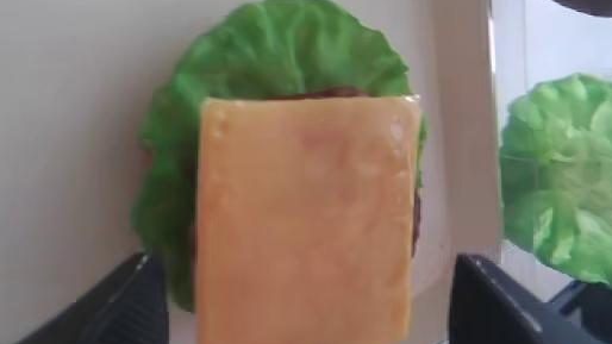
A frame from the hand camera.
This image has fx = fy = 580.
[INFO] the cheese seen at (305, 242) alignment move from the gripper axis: 0.1 cm left, 2.2 cm down.
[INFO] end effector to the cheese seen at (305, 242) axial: 5.0 cm.
